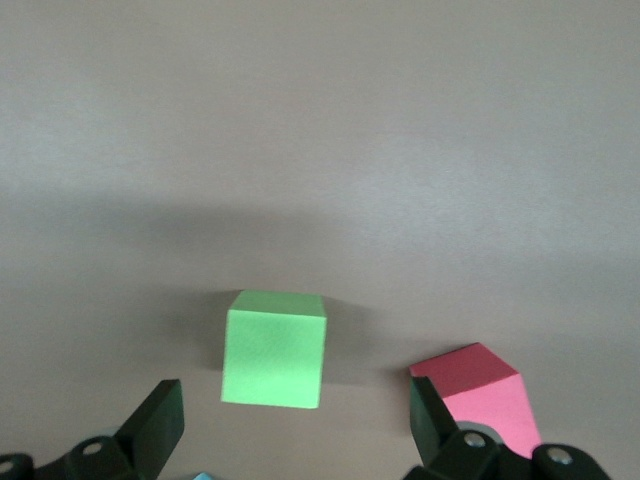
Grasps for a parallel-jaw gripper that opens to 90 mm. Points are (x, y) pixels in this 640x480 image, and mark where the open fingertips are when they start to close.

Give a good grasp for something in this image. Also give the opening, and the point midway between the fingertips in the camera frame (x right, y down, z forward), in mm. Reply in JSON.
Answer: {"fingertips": [[218, 338], [336, 347]], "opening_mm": 83, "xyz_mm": [-31, 71, 272]}

